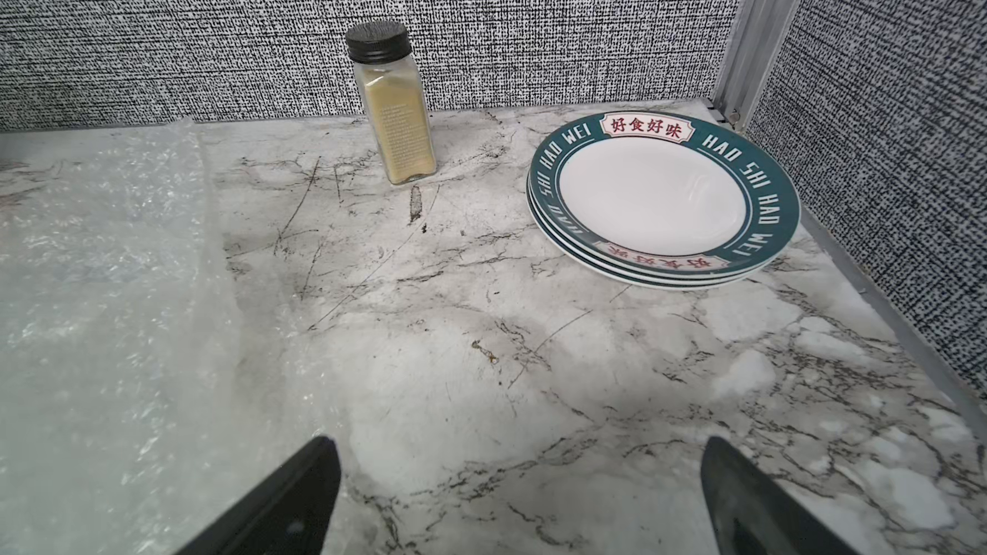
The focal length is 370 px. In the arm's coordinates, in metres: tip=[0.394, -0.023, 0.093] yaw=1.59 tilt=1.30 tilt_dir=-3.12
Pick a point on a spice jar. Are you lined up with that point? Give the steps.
Spice jar: pixel (395, 112)
Going straight down, the gripper lands at: (527, 547)
Offset right in the picture ≈ -0.095 m
Offset up in the picture ≈ 0.233 m
Picture right, in the arm's axes = (cos(yaw), sin(yaw)) = (cos(1.59), sin(1.59)) = (-0.019, 1.000)
Picture up, in the arm's axes = (-sin(yaw), cos(yaw)) = (-1.000, -0.019)
Move = offset right × picture right + offset up × picture up = -0.095 × (-0.019, 1.000) + 0.233 × (-1.000, -0.019) = (-0.231, -0.099) m
Goal = tip + move = (0.394, -0.023) + (-0.231, -0.099) = (0.163, -0.122) m
Length of the move = √((-0.231)² + (-0.099)²) = 0.251 m
Lined up (within 0.02 m)? 0.251 ≥ 0.02, so no
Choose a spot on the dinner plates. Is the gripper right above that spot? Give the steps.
Dinner plates: pixel (664, 198)
Going straight down, the gripper lands at: (527, 547)
Offset right in the picture ≈ 0.110 m
Offset up in the picture ≈ 0.209 m
Picture right, in the arm's axes = (cos(yaw), sin(yaw)) = (cos(1.59), sin(1.59)) = (-0.019, 1.000)
Picture up, in the arm's axes = (-sin(yaw), cos(yaw)) = (-1.000, -0.019)
Move = offset right × picture right + offset up × picture up = 0.110 × (-0.019, 1.000) + 0.209 × (-1.000, -0.019) = (-0.211, 0.106) m
Goal = tip + move = (0.394, -0.023) + (-0.211, 0.106) = (0.183, 0.083) m
Length of the move = √((-0.211)² + 0.106²) = 0.236 m
Lined up (within 0.02 m)? 0.236 ≥ 0.02, so no
